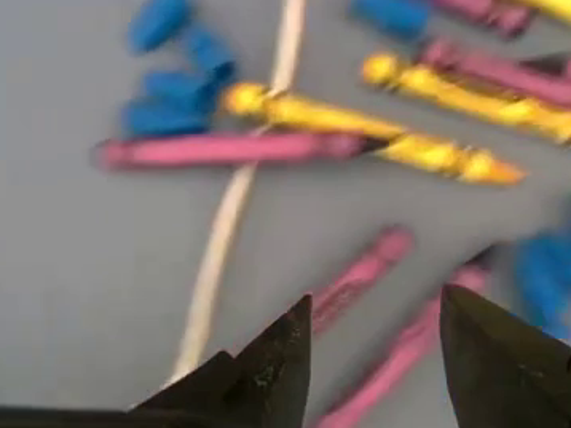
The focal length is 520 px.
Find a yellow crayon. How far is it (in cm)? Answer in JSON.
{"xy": [428, 152], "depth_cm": 15.5}
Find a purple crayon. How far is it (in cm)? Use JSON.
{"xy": [469, 64], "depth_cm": 16.0}
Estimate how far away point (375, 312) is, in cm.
15.8
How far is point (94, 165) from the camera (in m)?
0.16
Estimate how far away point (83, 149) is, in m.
0.16
